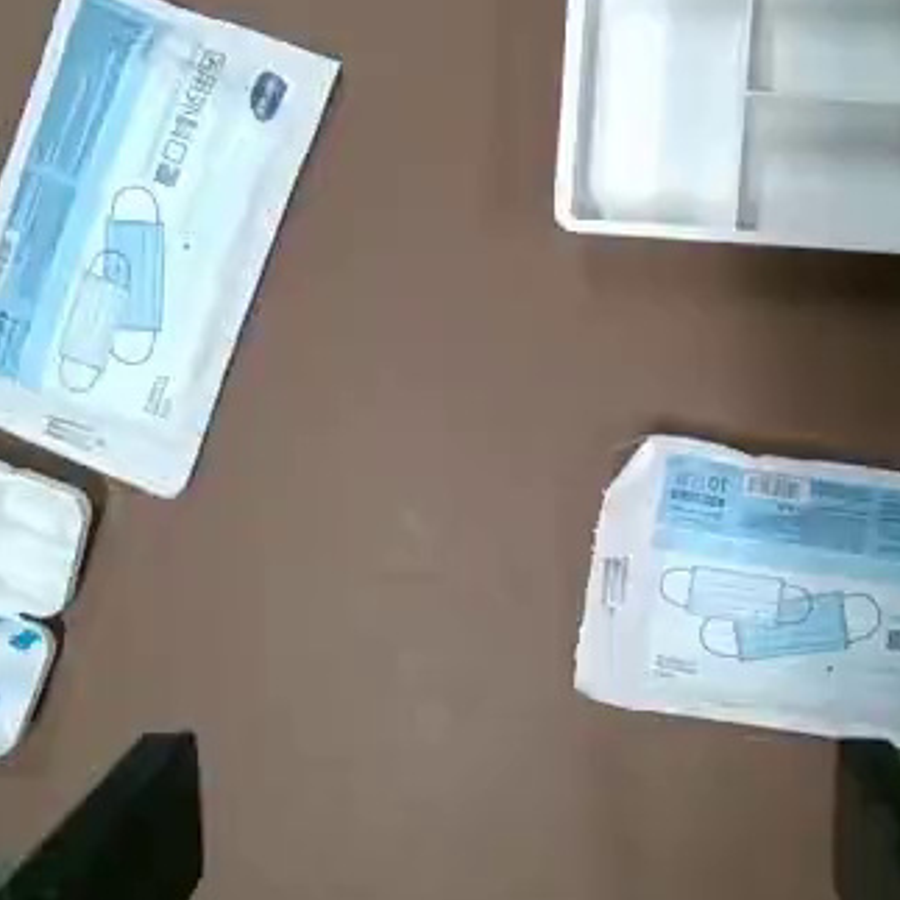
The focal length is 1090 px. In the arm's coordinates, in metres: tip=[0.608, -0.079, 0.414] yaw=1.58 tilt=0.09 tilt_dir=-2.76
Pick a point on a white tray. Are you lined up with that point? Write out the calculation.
White tray: at (764, 93)
Spot straight below the gripper: (604, 464)
Offset right in the picture ≈ 0.081 m
Offset up in the picture ≈ 0.188 m
Picture right, in the arm's axes = (cos(yaw), sin(yaw)) = (cos(1.58), sin(1.58)) = (-0.009, 1.000)
Picture up, in the arm's axes = (-sin(yaw), cos(yaw)) = (-1.000, -0.009)
Move = offset right × picture right + offset up × picture up = 0.081 × (-0.009, 1.000) + 0.188 × (-1.000, -0.009) = (-0.189, 0.079) m
Goal = tip + move = (0.608, -0.079) + (-0.189, 0.079) = (0.419, 0.000) m
Distance to move = √((-0.189)² + 0.079²) = 0.205 m
Lined up (within 0.02 m)? 0.205 ≥ 0.02, so no
